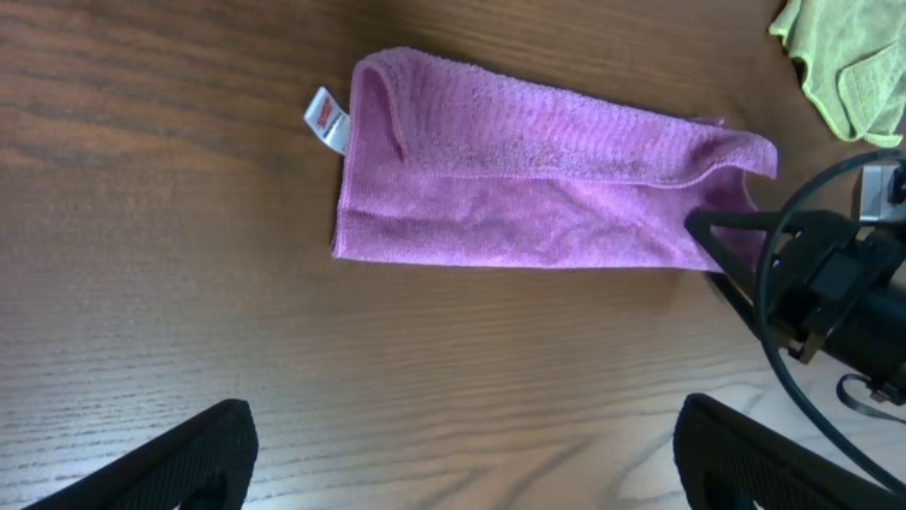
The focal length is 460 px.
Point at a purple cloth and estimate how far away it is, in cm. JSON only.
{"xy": [511, 172], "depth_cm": 27.3}
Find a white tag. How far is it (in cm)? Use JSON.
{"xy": [329, 122], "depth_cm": 24.6}
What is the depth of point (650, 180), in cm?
31.6
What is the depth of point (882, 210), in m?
0.269
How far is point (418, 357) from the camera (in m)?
0.267
